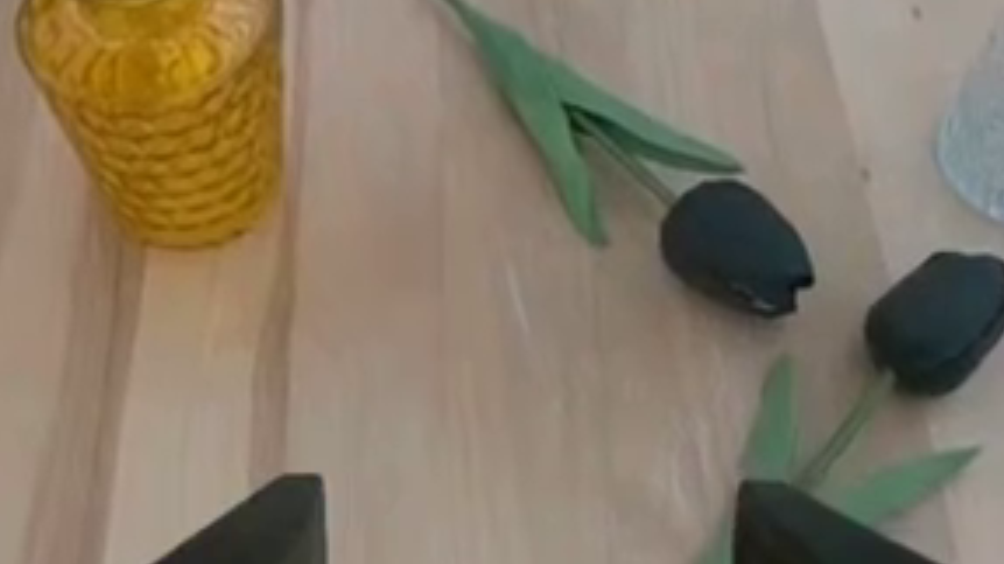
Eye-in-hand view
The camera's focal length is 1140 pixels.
**Question:** Does a 4.2 centimeters opening suffice to grasp the near-black tulip seen at (935, 324) across its width?
**Answer:** yes

**Question:** how long is the thing, the near-black tulip seen at (935, 324)
Answer in centimetres. A rough figure will do. Just the number.
**Answer:** 5

**Question:** Estimate depth: the tulip stem seen at (641, 173). Answer in centimetres. A rough figure will do. Just the number.
**Answer:** 36

